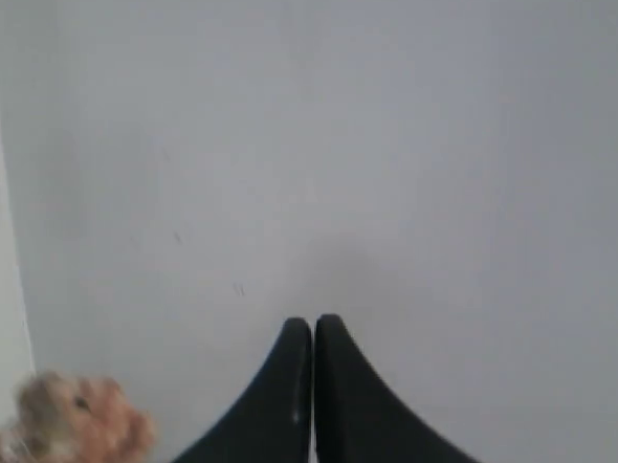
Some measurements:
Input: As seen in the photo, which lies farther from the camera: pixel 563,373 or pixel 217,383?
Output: pixel 217,383
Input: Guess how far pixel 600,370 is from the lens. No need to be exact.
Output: 0.51m
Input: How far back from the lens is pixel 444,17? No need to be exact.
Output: 0.48m
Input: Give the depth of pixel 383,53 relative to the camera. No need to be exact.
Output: 0.50m
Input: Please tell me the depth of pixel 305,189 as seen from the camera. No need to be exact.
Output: 0.57m
